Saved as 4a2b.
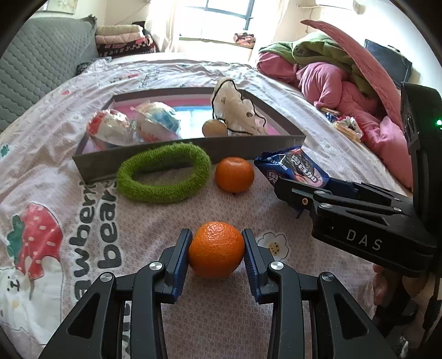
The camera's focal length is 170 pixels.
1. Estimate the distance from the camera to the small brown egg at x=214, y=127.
roughly 20.1 centimetres
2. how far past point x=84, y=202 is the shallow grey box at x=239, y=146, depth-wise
roughly 6.4 centimetres
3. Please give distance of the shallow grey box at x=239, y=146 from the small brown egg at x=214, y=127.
roughly 4.0 centimetres
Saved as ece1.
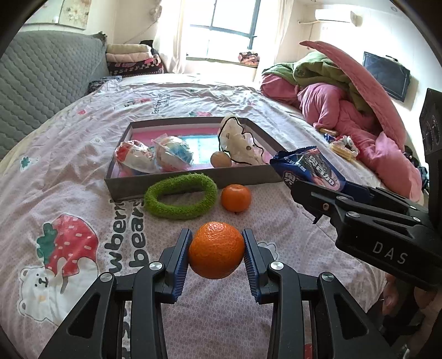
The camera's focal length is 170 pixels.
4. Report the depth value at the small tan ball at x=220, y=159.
roughly 25.9 centimetres
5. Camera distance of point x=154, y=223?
roughly 18.7 centimetres
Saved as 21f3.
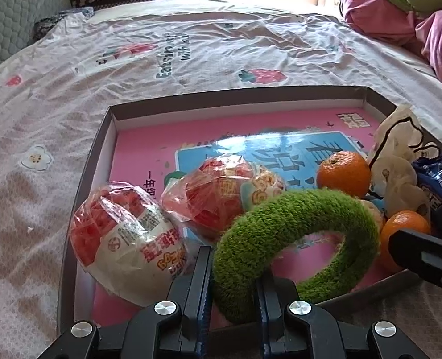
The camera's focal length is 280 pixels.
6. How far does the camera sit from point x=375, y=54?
roughly 51.1 centimetres
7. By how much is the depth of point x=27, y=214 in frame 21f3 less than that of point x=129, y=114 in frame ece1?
25.6 centimetres
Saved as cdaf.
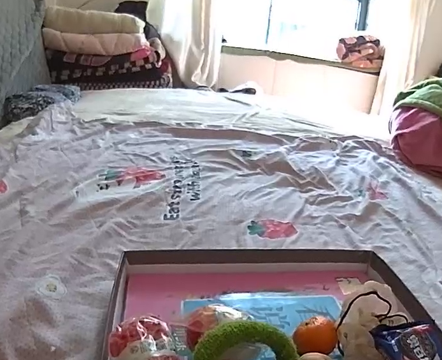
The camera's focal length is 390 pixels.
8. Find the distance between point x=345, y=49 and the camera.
roughly 288.6 centimetres
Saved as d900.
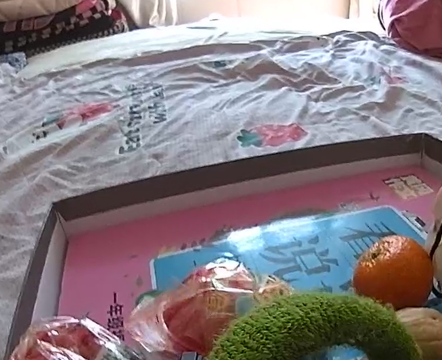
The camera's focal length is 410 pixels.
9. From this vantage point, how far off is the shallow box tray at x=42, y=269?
roughly 21.7 centimetres
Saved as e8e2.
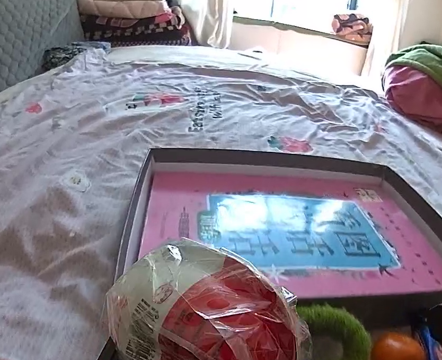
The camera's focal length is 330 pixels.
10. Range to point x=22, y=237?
roughly 24.3 centimetres
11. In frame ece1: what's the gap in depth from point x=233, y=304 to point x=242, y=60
roughly 217.5 centimetres
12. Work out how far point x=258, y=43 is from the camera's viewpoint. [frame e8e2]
roughly 274.6 centimetres
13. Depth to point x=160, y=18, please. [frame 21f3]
roughly 70.6 centimetres
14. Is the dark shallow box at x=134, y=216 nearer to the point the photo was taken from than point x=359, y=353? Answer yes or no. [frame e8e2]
no
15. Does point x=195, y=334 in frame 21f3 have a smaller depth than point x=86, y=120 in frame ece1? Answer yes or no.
yes
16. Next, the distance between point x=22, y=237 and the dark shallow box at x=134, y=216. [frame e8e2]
roughly 10.4 centimetres
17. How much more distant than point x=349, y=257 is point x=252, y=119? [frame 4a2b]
roughly 5.9 centimetres
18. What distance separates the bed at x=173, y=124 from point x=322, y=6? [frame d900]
roughly 278.5 centimetres
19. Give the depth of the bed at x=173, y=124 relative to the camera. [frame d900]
roughly 45.7 centimetres
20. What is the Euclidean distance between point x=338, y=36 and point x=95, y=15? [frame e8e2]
roughly 208.8 centimetres
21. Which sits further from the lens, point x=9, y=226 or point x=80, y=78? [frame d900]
point x=80, y=78
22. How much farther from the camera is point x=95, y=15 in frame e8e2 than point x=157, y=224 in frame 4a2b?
149.2 centimetres
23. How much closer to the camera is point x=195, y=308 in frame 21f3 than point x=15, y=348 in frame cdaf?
21.5 centimetres
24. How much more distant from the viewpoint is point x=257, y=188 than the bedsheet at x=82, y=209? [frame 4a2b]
roughly 5.4 centimetres
